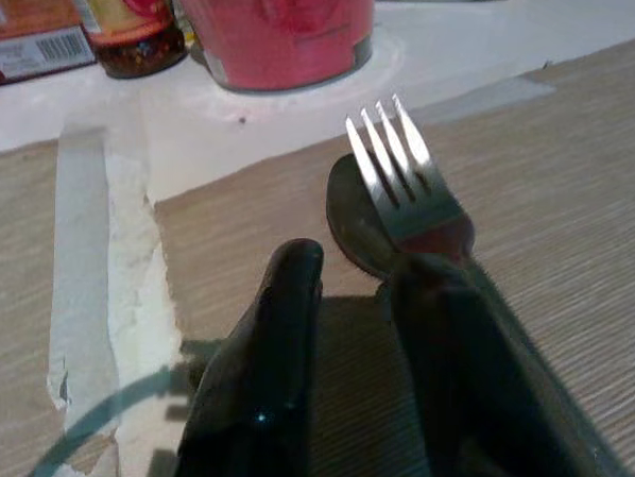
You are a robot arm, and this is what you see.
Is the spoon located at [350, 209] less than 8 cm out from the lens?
No.

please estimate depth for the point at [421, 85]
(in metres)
Depth: 0.225 m.

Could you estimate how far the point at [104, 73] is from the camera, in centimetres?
It's about 31.5 cm away.

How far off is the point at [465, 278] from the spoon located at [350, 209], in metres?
Around 0.068 m.

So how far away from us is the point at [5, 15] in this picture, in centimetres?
Roughly 29.0 cm from the viewpoint.

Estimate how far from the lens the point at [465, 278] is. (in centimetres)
It's roughly 8.3 cm from the lens.

